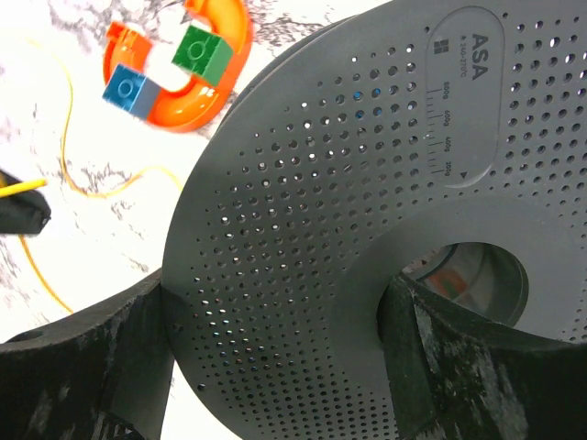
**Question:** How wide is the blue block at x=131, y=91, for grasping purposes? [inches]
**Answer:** Roughly 1.5 inches.

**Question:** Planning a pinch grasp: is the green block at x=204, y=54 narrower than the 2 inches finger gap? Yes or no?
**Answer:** yes

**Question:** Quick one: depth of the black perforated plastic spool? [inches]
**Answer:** The depth is 3.9 inches.

